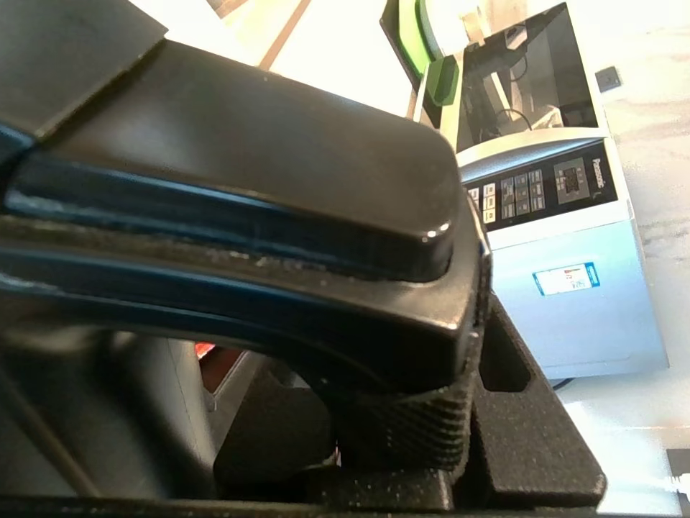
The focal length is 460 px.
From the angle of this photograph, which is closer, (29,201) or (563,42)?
(29,201)

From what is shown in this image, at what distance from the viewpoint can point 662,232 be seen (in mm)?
769

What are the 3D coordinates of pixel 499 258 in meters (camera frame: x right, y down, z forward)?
(0.179, 0.000, 0.535)

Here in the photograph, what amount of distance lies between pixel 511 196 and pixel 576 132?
0.10 metres

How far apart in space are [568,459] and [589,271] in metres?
0.51

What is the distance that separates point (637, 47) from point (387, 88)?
28.89 inches

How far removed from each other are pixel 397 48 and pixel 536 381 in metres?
0.78

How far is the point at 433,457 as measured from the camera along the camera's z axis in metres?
0.06

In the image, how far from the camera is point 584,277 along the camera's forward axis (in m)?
0.53

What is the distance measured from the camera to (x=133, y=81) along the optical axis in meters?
0.06

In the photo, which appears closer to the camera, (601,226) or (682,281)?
(601,226)

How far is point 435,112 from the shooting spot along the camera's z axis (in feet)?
2.60

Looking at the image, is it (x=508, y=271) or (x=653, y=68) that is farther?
(x=653, y=68)

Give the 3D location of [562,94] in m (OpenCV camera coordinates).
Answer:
(0.280, -0.211, 0.592)

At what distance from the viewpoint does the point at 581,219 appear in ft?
1.55

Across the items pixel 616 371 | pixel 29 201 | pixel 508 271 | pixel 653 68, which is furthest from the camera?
pixel 653 68

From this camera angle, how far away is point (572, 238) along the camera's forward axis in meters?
0.49

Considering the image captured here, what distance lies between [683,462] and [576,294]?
28.1cm

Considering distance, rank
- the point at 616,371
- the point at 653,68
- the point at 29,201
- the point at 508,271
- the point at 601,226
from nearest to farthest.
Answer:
the point at 29,201 → the point at 601,226 → the point at 508,271 → the point at 616,371 → the point at 653,68

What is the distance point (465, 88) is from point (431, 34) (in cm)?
17.4

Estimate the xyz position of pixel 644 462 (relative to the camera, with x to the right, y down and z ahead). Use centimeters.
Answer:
(40.8, 27.7, 62.0)

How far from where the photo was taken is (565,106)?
0.57 metres

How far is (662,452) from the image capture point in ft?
2.02
